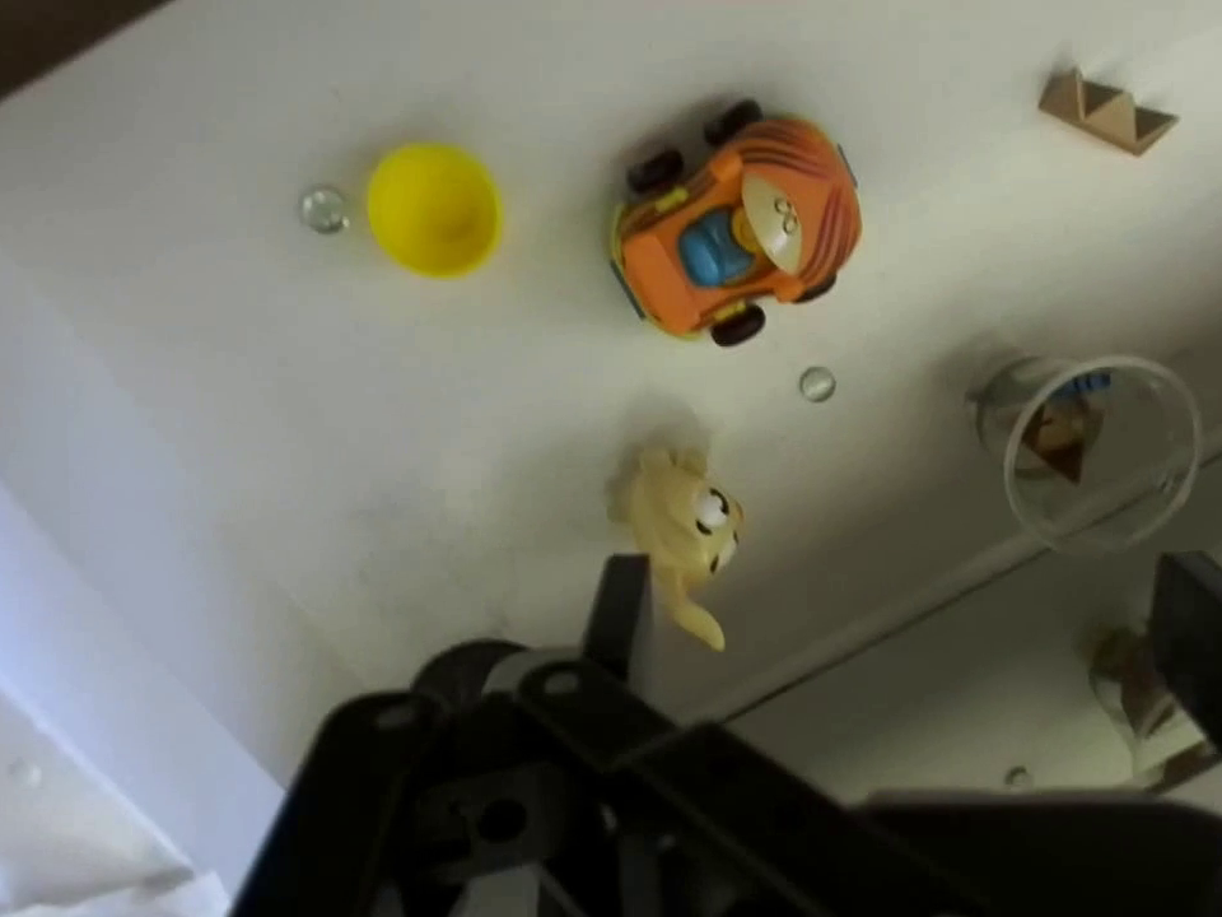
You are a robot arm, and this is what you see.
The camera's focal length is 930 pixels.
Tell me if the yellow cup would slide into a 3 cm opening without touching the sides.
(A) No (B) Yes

(A)

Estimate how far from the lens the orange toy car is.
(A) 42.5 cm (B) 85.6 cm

(A)

